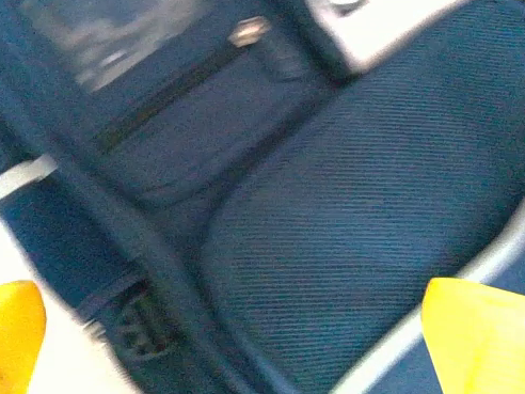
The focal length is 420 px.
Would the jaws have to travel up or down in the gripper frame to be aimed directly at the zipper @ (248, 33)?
Shift up.
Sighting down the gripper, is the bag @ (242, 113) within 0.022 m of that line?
Yes
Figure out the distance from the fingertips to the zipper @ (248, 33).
15.9 cm in a straight line.
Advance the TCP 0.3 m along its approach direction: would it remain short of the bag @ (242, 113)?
No
